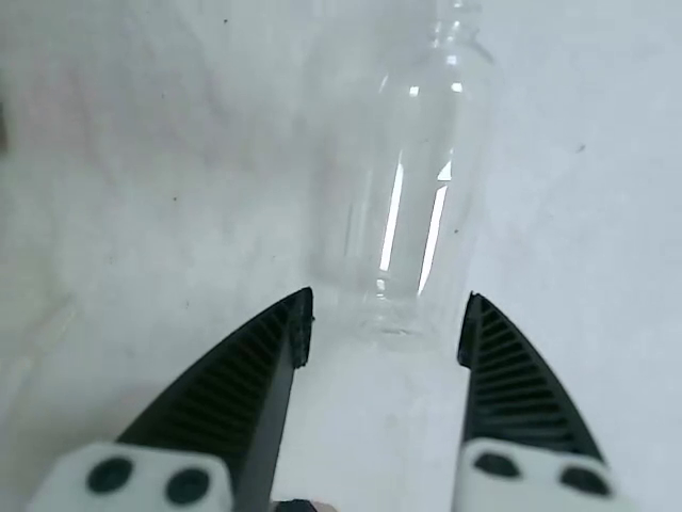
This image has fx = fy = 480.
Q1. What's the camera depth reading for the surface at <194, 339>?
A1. 20 centimeters

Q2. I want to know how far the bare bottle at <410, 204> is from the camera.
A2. 18 centimeters

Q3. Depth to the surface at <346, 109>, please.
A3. 17 centimeters

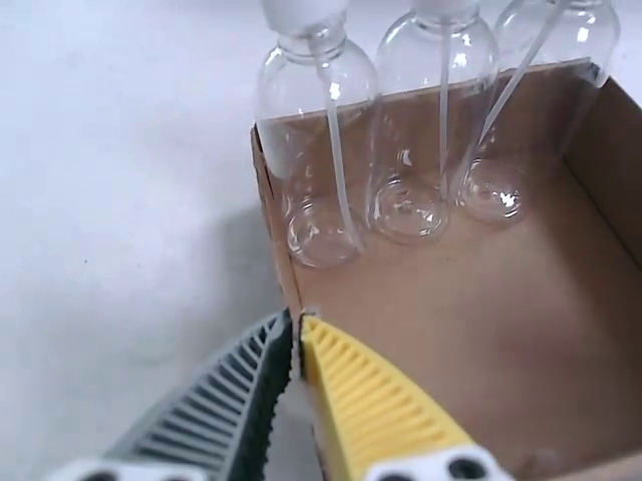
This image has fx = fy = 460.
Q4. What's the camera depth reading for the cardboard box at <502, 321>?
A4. 17 centimeters

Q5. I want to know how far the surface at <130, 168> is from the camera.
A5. 21 centimeters

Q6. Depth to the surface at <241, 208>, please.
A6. 20 centimeters

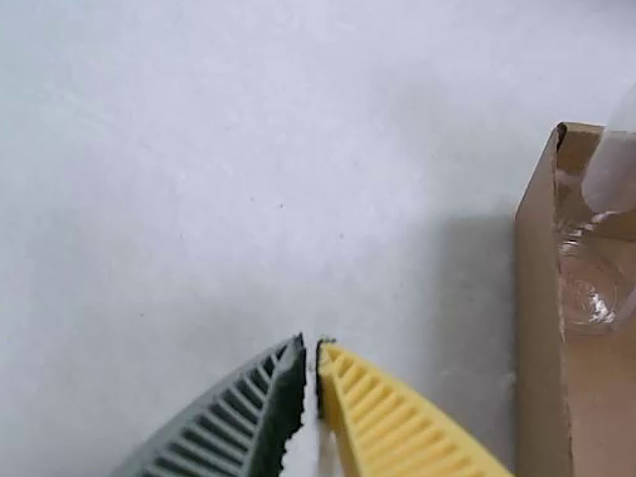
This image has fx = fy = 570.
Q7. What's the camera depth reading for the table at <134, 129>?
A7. 21 centimeters

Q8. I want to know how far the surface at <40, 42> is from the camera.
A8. 22 centimeters

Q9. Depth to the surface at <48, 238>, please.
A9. 19 centimeters

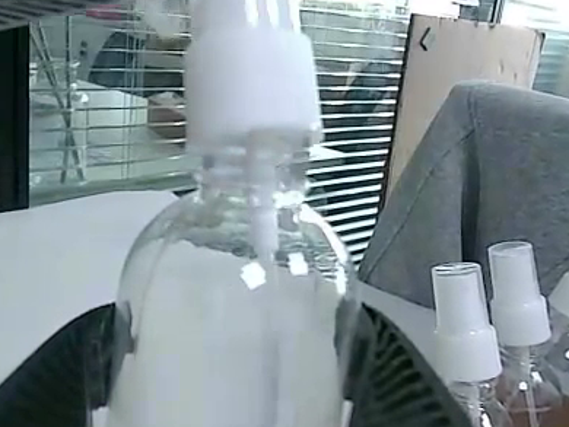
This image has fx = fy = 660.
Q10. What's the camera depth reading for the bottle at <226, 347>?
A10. 11 centimeters

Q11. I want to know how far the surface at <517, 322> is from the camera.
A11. 28 centimeters

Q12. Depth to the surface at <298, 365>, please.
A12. 11 centimeters

